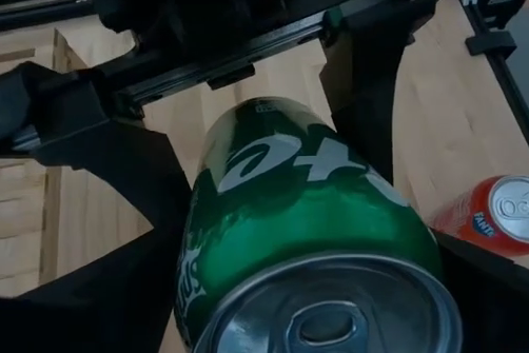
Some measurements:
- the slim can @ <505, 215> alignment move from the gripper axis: 6.7 inches to the right, 2.3 inches down
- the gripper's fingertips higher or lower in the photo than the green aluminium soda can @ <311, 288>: higher
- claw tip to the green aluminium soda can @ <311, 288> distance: 1.7 inches
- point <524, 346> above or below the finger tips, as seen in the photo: below
